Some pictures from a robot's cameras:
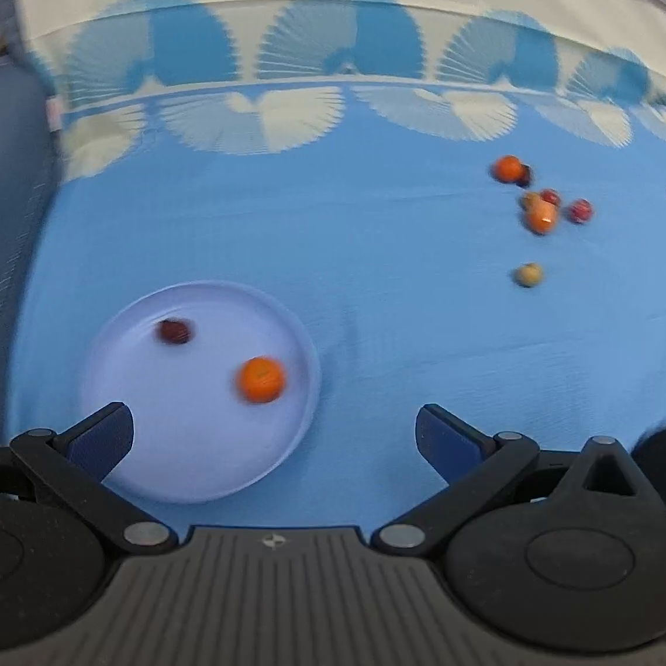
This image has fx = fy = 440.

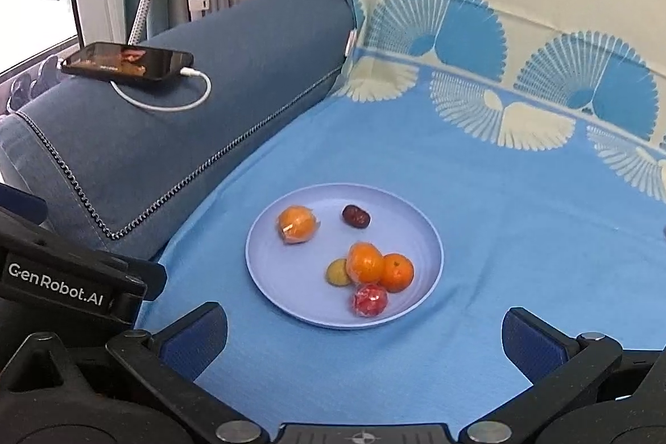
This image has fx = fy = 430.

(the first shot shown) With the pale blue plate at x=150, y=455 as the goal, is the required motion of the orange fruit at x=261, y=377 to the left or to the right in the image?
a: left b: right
a: left

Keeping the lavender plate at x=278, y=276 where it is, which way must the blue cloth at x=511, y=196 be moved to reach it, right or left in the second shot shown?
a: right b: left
b: left

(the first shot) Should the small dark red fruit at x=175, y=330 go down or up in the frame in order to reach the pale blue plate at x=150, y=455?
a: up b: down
b: down

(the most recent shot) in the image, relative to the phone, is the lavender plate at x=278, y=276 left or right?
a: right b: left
a: right

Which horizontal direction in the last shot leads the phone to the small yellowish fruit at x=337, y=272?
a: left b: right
b: right

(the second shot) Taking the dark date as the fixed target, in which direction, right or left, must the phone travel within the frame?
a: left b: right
b: right

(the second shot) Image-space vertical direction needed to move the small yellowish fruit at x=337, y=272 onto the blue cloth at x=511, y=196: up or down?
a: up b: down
a: up

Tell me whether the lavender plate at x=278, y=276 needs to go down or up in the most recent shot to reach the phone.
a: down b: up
b: up

